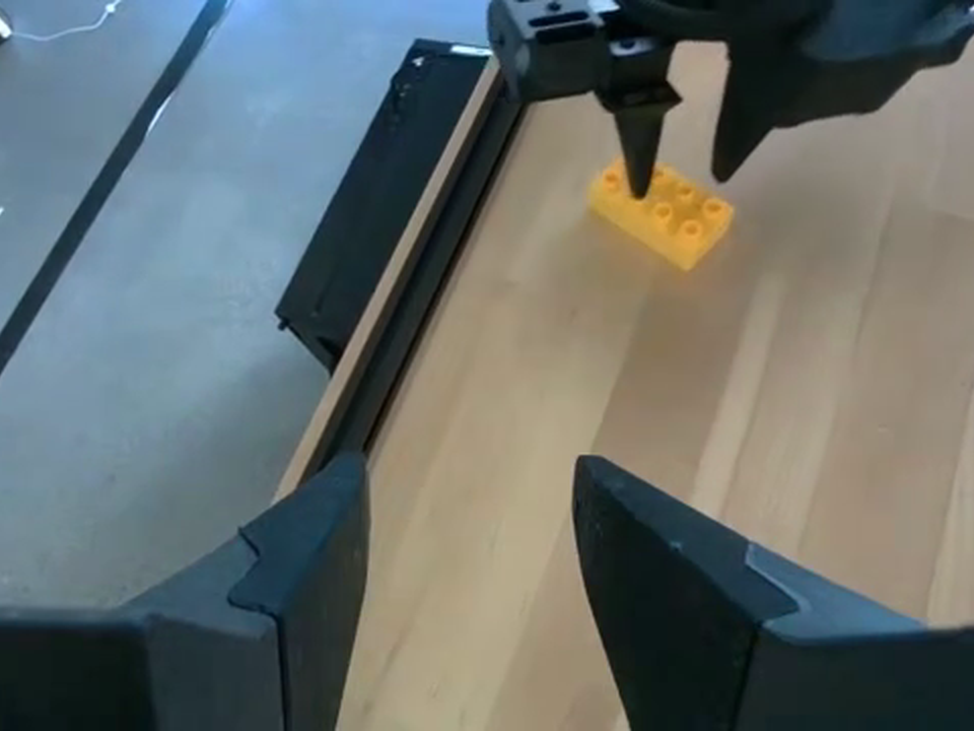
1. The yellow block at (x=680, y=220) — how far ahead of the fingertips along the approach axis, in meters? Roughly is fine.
About 0.24 m
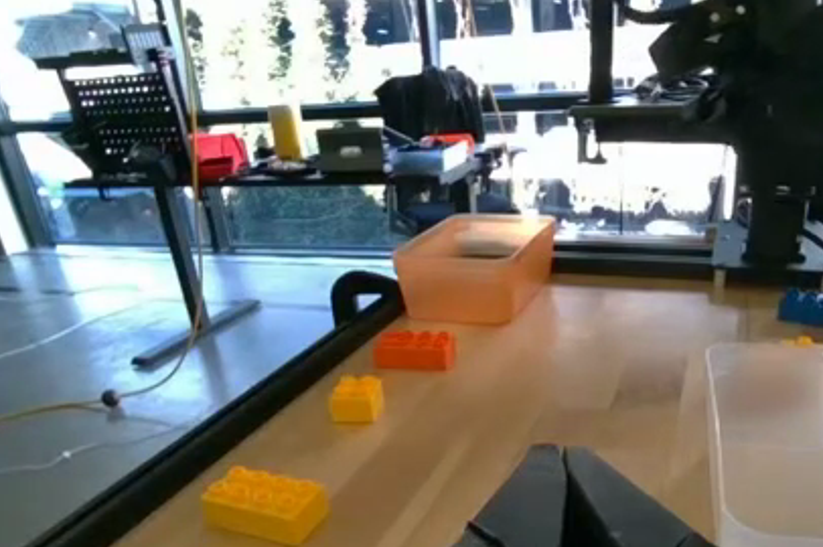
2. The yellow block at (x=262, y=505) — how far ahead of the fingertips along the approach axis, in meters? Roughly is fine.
About 0.22 m
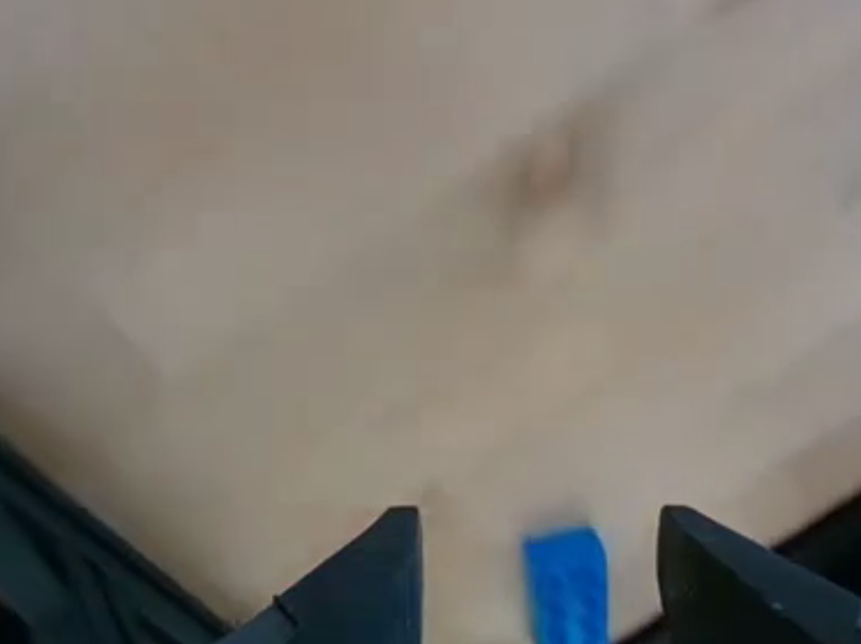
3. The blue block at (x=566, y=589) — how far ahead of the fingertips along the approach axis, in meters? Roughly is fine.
About 0.18 m
